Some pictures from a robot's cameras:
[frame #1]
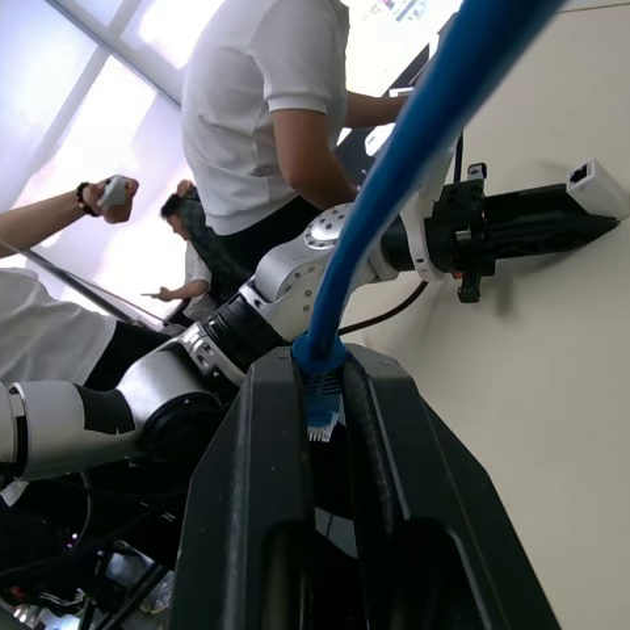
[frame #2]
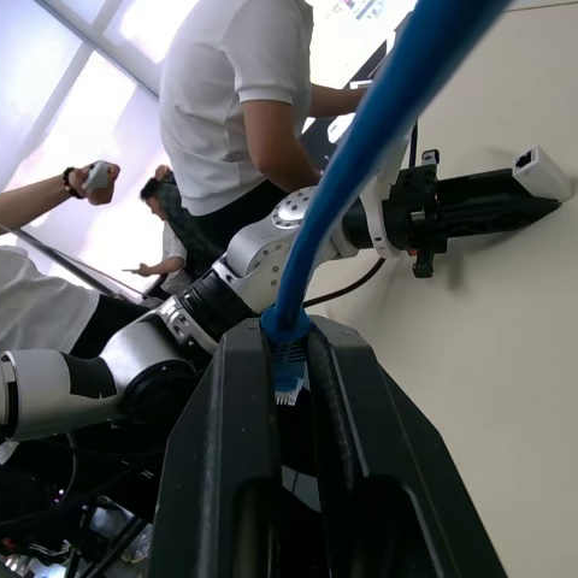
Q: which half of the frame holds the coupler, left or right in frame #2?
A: Right
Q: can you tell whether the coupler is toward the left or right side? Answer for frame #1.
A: Right
